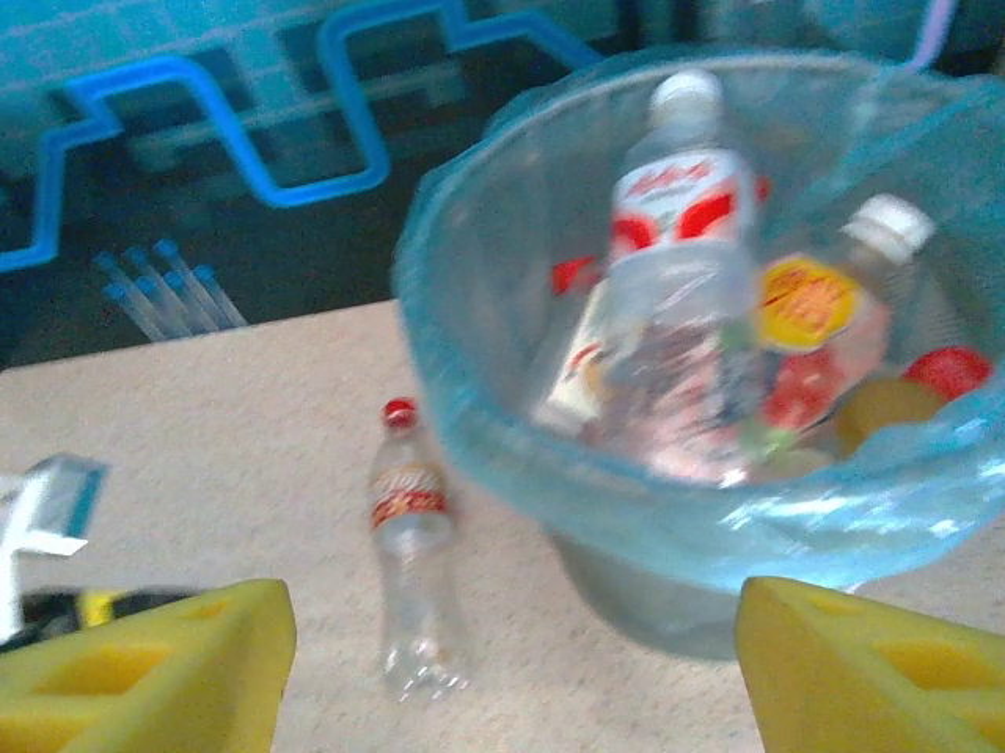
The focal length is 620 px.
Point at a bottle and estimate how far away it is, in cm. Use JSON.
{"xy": [424, 651], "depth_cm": 45.0}
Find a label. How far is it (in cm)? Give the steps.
Position in the image: (413, 487)
Edges: (373, 499), (444, 485)
Size in pixels = √((444 - 373)² + (499 - 485)²) = 72 px
True size ≈ 5.5 cm
Depth = focal length · true size / size in pixels = 620 · 5.5 / 72 = 47.4 cm
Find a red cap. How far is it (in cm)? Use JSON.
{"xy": [399, 411], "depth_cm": 54.1}
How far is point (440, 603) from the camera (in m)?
0.469
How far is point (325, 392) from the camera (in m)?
0.633
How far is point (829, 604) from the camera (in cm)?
8.0
